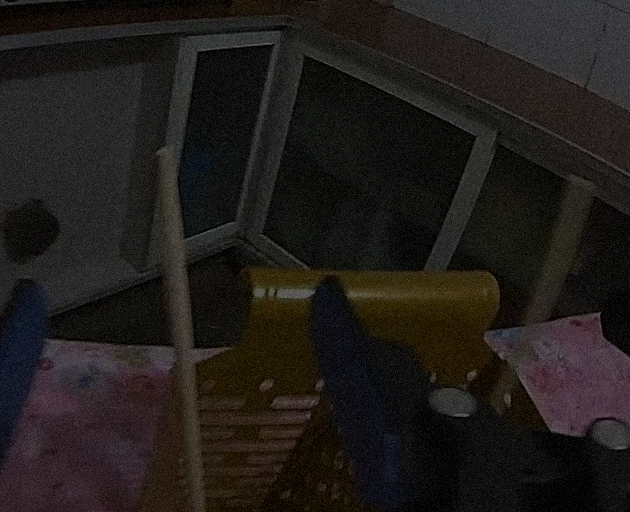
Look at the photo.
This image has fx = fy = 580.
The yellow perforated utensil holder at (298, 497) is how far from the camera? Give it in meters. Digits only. 0.27
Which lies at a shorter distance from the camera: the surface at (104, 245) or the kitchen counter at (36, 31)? kitchen counter at (36, 31)
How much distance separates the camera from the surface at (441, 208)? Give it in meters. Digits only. 1.20
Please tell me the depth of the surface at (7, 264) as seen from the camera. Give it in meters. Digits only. 1.08
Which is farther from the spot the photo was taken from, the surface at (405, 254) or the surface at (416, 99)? surface at (405, 254)
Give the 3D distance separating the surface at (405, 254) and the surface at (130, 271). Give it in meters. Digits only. 0.66
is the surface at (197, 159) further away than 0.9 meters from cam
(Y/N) Y
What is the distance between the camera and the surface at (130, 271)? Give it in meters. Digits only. 1.36
